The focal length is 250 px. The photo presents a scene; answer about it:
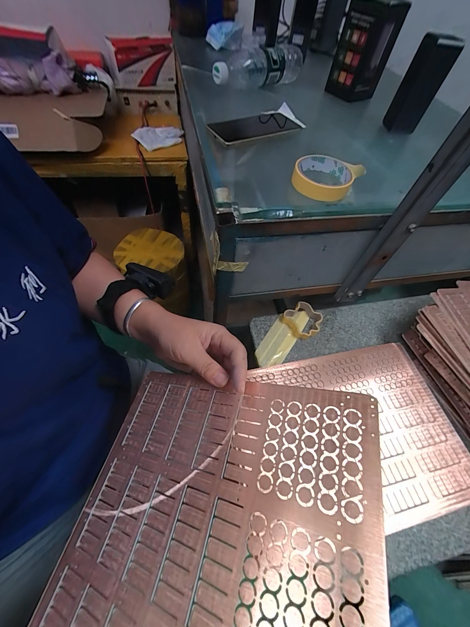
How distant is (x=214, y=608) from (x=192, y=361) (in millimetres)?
169

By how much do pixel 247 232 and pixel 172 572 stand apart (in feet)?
1.117

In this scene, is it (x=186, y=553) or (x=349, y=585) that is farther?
(x=186, y=553)

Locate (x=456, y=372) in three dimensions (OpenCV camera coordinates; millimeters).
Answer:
(366, 97, 408)

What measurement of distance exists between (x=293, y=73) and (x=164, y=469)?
0.860m

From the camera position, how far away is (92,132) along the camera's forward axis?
647 mm

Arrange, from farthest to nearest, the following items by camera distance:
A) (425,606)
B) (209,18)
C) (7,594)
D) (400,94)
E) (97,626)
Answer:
1. (209,18)
2. (425,606)
3. (400,94)
4. (7,594)
5. (97,626)

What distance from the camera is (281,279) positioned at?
0.444m

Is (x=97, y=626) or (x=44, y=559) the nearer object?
(x=97, y=626)

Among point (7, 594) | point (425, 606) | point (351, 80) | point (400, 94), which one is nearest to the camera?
point (7, 594)

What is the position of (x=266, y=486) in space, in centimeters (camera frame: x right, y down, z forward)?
(2.3, 12.7, 18.2)

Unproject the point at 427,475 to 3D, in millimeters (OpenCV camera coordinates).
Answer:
(280, 235, 358)

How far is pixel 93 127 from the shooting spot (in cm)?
64.9

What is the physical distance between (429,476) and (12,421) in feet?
1.691

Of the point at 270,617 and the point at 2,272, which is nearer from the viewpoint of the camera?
the point at 270,617

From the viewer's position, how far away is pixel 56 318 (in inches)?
9.58

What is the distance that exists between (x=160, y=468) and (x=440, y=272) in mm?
632

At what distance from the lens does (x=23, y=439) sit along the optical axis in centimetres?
22.8

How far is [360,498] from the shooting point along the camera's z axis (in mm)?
157

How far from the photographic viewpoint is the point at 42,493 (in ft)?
0.953

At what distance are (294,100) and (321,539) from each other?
83.6 centimetres

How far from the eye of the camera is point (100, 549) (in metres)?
0.204

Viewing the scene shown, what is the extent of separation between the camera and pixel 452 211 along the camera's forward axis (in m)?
0.383
